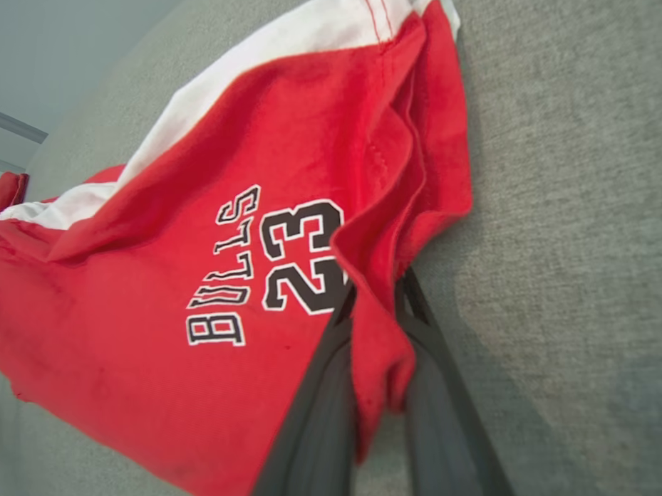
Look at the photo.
Query: Which is further off, the point at (511, 229) or the point at (661, 393)? Reply in plain English.
Result: Of the point at (511, 229) and the point at (661, 393), the more distant from the viewpoint is the point at (511, 229).
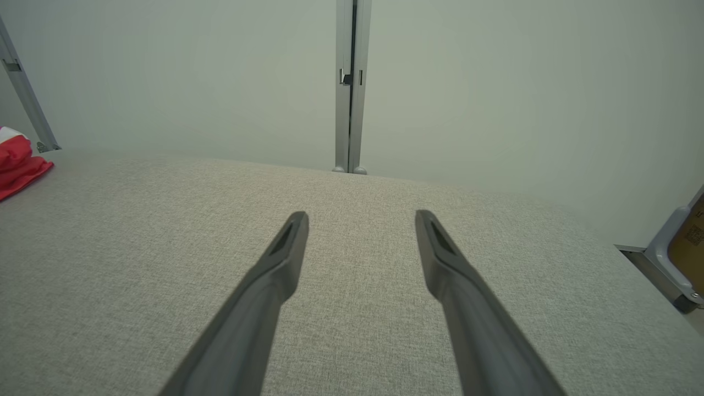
Query: Which is further off, the point at (377, 201) or the point at (315, 81)? Reply in plain English.
Result: Of the point at (377, 201) and the point at (315, 81), the more distant from the viewpoint is the point at (315, 81).
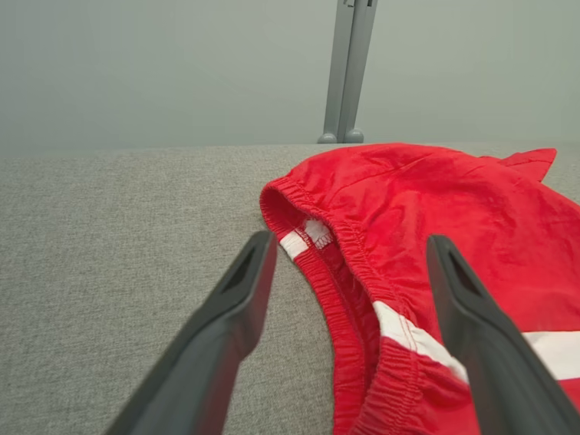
Query: Which is further off, the point at (86, 29) or the point at (301, 60)? Reply in plain English.
Result: Of the point at (86, 29) and the point at (301, 60), the more distant from the viewpoint is the point at (301, 60).
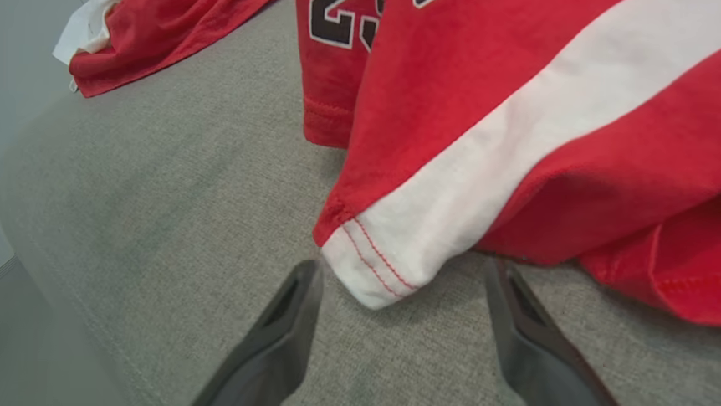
Query: Which is further off, the point at (579, 274) or the point at (180, 304)? Reply in plain English.
Result: Of the point at (579, 274) and the point at (180, 304), the more distant from the viewpoint is the point at (180, 304).
